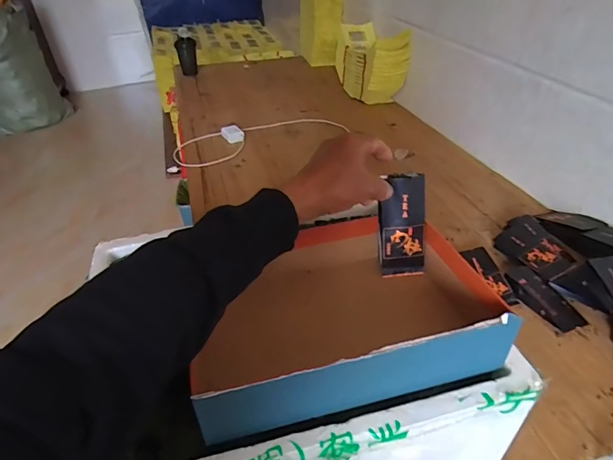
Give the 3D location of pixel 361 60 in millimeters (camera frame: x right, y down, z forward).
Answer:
(180, -567, 1390)

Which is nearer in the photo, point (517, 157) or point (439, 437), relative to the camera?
point (439, 437)

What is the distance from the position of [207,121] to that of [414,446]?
47.91 inches

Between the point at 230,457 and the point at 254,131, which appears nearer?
the point at 230,457

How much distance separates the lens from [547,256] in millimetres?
753

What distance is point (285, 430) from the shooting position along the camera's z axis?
378mm

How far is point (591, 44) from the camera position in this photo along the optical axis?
76.3cm

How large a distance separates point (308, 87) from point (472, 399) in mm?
1401

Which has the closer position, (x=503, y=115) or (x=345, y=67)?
(x=503, y=115)

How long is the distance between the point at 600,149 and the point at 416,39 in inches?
25.16

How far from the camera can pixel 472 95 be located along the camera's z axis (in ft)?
3.551

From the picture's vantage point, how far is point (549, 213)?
2.895 feet

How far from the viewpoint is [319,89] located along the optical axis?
61.77 inches

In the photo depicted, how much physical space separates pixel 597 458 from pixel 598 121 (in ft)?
1.886

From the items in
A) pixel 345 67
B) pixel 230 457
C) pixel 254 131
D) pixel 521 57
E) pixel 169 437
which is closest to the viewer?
pixel 230 457

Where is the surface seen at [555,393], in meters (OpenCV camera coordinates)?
(0.339, 0.224, 0.591)

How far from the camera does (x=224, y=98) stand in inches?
59.81

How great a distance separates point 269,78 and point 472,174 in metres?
0.984

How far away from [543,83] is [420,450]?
0.791 meters

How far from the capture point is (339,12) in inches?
69.57

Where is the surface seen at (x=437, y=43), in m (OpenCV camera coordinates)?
(0.357, -0.513, 1.158)

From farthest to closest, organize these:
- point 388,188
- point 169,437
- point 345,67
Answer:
point 345,67, point 388,188, point 169,437

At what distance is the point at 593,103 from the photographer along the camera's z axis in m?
0.793
